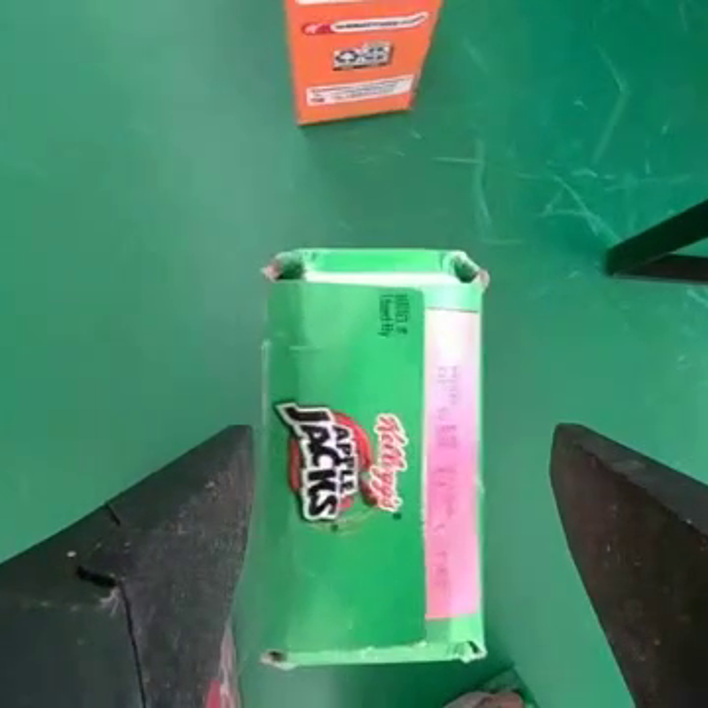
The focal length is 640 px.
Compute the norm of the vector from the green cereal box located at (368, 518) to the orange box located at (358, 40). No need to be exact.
~14 cm
